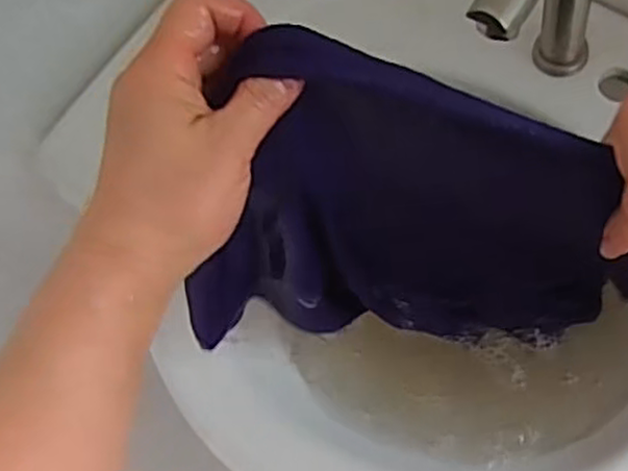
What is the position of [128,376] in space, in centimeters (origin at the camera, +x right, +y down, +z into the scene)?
(-6.9, 5.5, 28.3)

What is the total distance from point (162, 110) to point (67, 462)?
0.13 metres

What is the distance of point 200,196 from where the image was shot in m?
0.29

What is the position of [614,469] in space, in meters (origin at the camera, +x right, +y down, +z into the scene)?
(0.183, 0.143, 0.393)

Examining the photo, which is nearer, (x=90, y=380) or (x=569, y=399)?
(x=90, y=380)

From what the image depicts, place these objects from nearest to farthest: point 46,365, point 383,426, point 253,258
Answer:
point 46,365
point 253,258
point 383,426

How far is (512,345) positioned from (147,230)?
293 millimetres

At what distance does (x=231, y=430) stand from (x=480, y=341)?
7.21 inches

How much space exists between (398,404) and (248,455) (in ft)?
0.35

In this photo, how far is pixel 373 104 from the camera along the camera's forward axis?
0.33 metres

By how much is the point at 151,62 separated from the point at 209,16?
0.104 ft

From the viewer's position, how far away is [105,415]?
0.900 feet

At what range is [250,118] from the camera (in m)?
0.30

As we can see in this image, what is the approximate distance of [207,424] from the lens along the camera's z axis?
0.48 metres

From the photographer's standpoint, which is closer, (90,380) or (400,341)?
(90,380)

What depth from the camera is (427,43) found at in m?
0.55

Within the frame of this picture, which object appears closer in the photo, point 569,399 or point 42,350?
point 42,350

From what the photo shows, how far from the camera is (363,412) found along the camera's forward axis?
1.594ft

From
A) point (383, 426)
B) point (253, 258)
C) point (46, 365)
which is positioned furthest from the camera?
point (383, 426)

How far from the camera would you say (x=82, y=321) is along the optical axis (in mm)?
274

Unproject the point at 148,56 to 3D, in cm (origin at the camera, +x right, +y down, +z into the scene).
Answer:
(-6.0, -6.5, 29.8)

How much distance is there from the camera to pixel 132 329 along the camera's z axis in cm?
28.2

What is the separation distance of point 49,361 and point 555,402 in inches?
12.68
